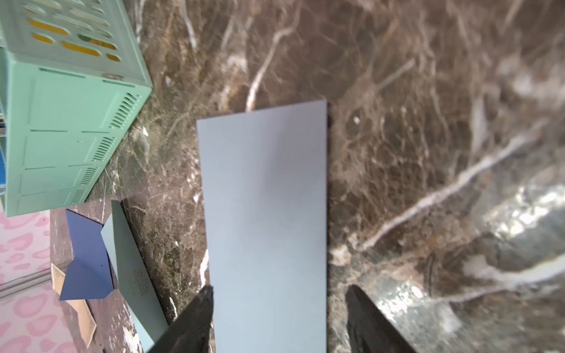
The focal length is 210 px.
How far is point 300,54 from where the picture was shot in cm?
12.4

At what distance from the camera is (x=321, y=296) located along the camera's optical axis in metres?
0.136

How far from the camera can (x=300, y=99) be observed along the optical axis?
128 millimetres

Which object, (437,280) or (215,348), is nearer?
(437,280)

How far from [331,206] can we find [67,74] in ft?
0.711

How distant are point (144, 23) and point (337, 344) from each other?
0.997 ft

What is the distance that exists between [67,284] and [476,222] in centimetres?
62.7

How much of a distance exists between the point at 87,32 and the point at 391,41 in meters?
0.242

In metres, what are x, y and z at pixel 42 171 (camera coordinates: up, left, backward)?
(0.006, 0.296, -0.250)

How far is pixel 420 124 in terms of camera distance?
0.099 metres

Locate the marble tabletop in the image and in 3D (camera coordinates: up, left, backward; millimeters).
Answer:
(434,120), at (24, -69, -96)

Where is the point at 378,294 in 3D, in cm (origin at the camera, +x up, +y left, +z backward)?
(-6.2, -5.4, -11.9)

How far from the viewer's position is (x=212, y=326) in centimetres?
20.7

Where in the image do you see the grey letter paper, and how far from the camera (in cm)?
[266, 217], 15.1 cm

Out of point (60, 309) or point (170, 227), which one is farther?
point (60, 309)

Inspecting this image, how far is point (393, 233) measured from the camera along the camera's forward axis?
0.111 metres

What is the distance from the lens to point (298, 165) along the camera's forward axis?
0.431 feet

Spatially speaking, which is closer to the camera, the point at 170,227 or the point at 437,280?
the point at 437,280

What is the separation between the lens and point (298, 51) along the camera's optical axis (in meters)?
0.124
